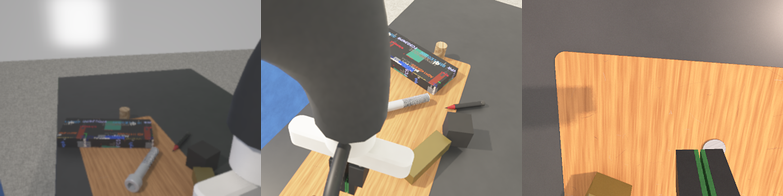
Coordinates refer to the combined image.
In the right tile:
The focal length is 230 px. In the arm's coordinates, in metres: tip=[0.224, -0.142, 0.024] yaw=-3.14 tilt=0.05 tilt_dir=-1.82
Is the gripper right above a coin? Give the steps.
Coin: at (714, 144)
Spot straight below the gripper: (681, 93)
Offset right in the picture ≈ 0.032 m
Offset up in the picture ≈ -0.051 m
Picture right, in the arm's axes = (cos(yaw), sin(yaw)) = (cos(-3.14), sin(-3.14)) = (-1.000, -0.002)
Picture up, in the arm's axes = (-sin(yaw), cos(yaw)) = (0.002, -1.000)
Move = offset right * picture right + offset up * picture up = 0.032 * (-1.000, -0.002) + (-0.051) * (0.002, -1.000) = (-0.032, 0.051) m
Target = tip + move = (0.224, -0.142) + (-0.032, 0.051) = (0.192, -0.091) m
Distance to move = sqrt((-0.032)^2 + 0.051^2) = 0.060 m
Lined up (within 0.02 m)? 0.060 >= 0.02, so no
